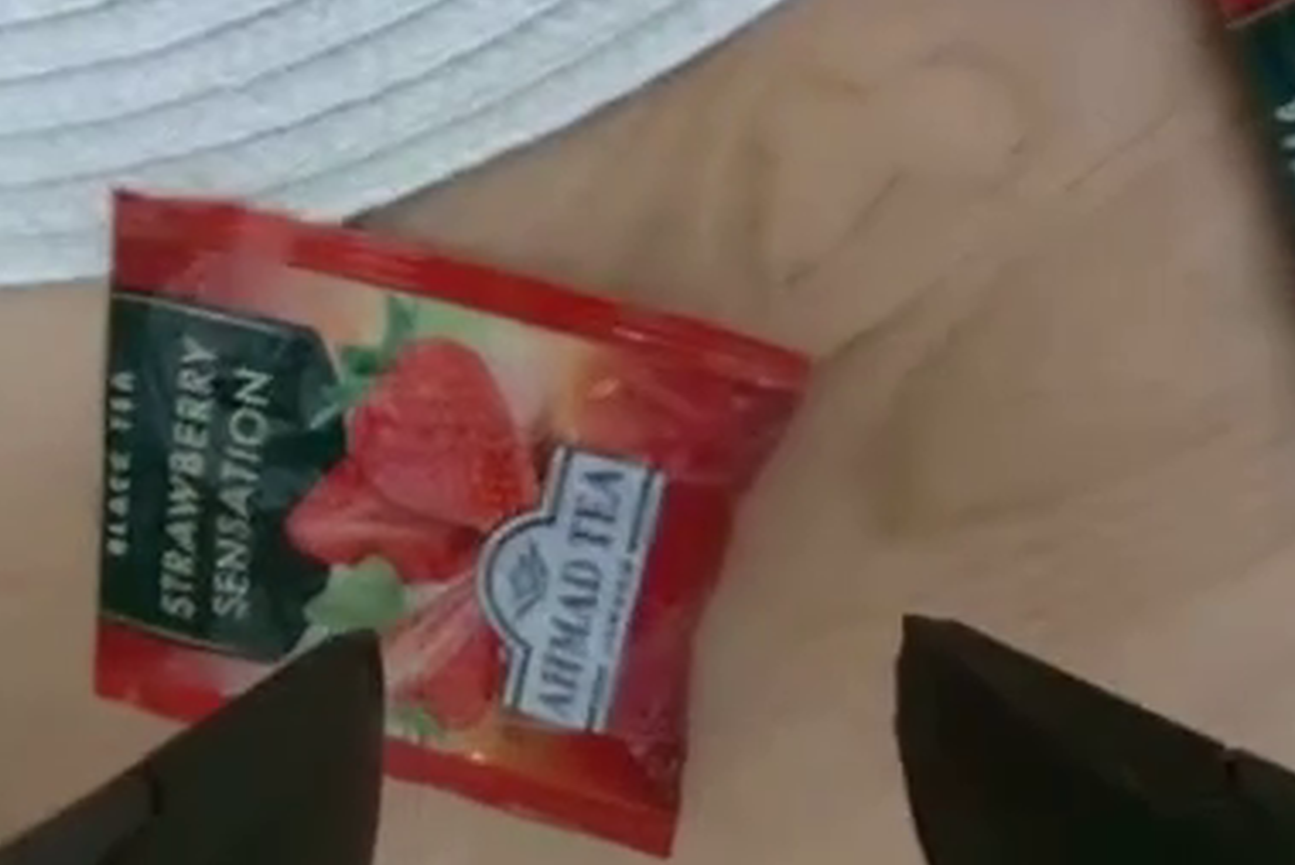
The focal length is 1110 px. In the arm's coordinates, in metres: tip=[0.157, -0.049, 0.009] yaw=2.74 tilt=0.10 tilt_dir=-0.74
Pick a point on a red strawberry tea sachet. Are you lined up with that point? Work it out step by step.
Red strawberry tea sachet: pixel (439, 449)
Spot straight below the gripper: (631, 602)
Offset right in the picture: about -0.021 m
Offset up in the picture: about 0.016 m
Picture right, in the arm's axes = (cos(yaw), sin(yaw)) = (cos(2.74), sin(2.74)) = (-0.920, 0.391)
Picture up, in the arm's axes = (-sin(yaw), cos(yaw)) = (-0.391, -0.920)
Move = offset right * picture right + offset up * picture up = -0.021 * (-0.920, 0.391) + 0.016 * (-0.391, -0.920) = (0.013, -0.023) m
Target = tip + move = (0.157, -0.049) + (0.013, -0.023) = (0.170, -0.072) m
Length of the move = sqrt(0.013^2 + (-0.023)^2) = 0.026 m
Lined up (within 0.02 m)? 0.026 >= 0.02, so no
